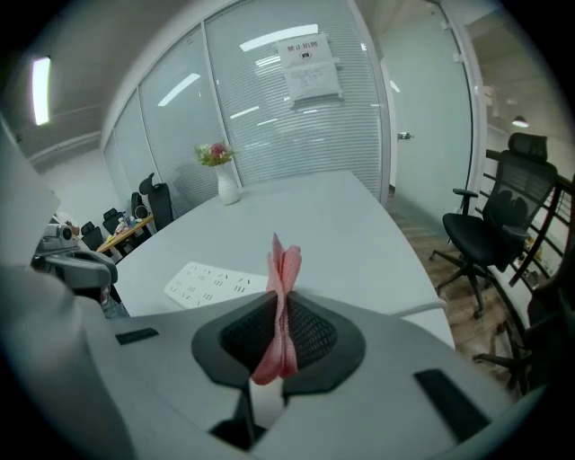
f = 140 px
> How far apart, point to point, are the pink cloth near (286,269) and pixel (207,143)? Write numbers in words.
One thousand three hundred fifty-six millimetres.
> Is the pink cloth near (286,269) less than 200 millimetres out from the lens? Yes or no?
Yes.
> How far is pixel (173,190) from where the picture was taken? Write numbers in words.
One thousand three hundred seventy millimetres.
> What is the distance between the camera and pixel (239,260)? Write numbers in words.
Two hundred seventy millimetres.
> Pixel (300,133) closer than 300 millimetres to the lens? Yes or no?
No.
